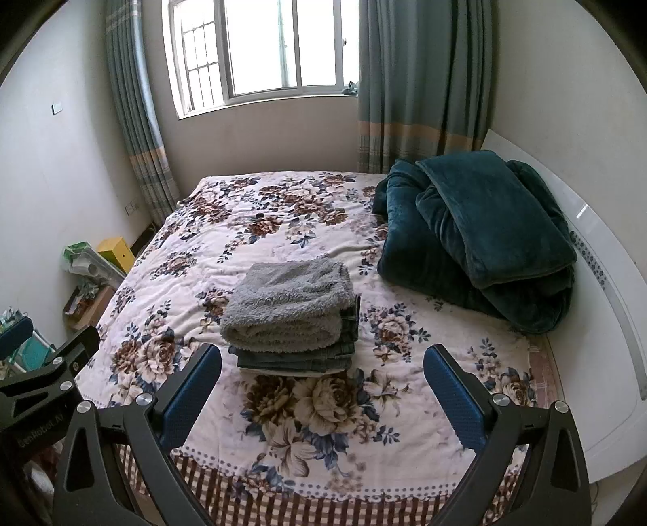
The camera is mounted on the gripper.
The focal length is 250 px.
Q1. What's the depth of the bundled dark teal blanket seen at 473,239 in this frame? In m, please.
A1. The depth is 0.645 m.

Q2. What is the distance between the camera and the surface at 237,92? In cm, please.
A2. Somewhere near 141.7 cm.

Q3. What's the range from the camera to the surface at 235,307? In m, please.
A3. Around 0.635 m.

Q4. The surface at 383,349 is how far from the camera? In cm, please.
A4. 72.5 cm, roughly.

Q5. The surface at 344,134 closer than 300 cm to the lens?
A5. Yes.

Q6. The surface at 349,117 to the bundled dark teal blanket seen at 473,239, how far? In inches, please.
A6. My estimate is 48.0 in.

